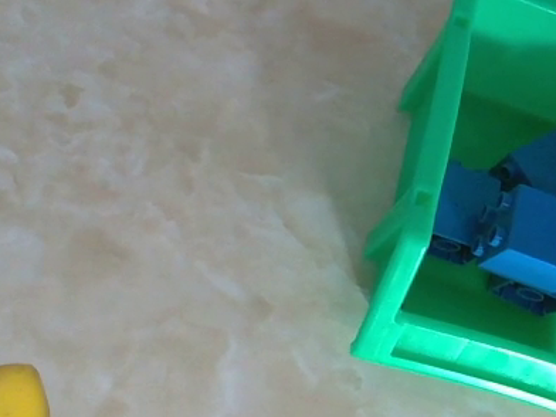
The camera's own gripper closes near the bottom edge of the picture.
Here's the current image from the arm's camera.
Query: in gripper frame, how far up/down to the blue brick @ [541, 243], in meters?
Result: The up/down offset of the blue brick @ [541, 243] from the tool axis, in the gripper frame, is 0.047 meters down.
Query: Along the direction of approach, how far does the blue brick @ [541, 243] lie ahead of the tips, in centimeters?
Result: 13.0 centimeters ahead.
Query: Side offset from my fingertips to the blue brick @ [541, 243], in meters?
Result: Roughly 0.090 meters to the right for the blue brick @ [541, 243].
